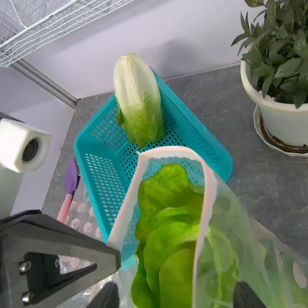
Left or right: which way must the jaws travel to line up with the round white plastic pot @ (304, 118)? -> right
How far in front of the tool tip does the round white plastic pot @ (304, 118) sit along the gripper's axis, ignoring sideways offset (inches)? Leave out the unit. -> 8.3
